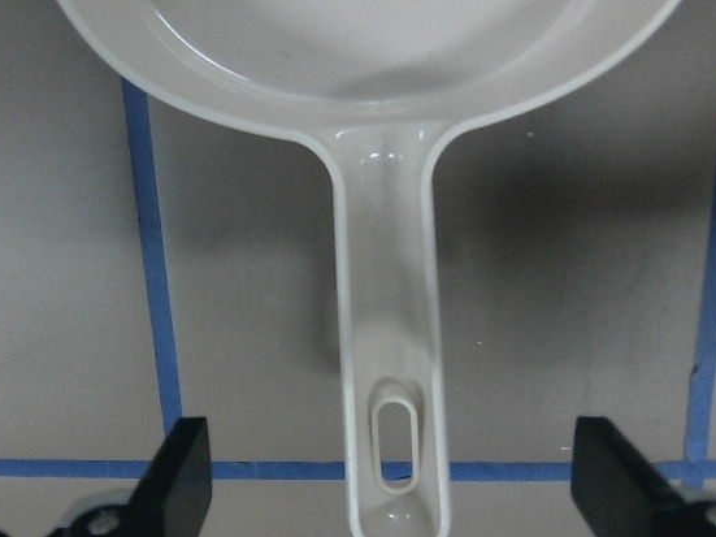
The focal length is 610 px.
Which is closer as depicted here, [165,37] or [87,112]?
[165,37]

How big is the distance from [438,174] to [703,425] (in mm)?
163

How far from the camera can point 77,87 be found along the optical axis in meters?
0.245

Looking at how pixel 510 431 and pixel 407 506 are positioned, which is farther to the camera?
pixel 510 431

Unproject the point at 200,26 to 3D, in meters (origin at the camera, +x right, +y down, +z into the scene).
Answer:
(-0.059, -0.091, 0.230)

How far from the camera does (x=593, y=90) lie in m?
0.238

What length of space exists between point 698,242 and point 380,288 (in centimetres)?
14.8

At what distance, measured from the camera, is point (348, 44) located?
0.232 metres

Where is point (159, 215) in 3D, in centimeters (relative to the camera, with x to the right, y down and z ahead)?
(-8.4, -2.3, 25.6)

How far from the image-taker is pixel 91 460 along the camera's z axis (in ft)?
0.939

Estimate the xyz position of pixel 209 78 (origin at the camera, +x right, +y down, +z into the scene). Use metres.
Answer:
(-0.056, -0.072, 0.230)

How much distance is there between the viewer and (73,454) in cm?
28.6

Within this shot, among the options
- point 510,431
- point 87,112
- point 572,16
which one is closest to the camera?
point 572,16

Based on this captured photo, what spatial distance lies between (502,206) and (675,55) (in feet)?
0.278

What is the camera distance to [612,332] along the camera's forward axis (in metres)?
0.261

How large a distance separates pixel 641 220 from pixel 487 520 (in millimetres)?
153

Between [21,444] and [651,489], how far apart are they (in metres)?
0.280

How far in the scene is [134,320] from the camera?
268mm

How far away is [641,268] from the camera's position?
254mm

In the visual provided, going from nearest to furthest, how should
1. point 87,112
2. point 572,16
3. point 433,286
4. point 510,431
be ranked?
1. point 433,286
2. point 572,16
3. point 87,112
4. point 510,431

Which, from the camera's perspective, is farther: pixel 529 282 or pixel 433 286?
pixel 529 282

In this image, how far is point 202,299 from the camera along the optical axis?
0.869 feet

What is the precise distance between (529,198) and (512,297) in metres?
0.042
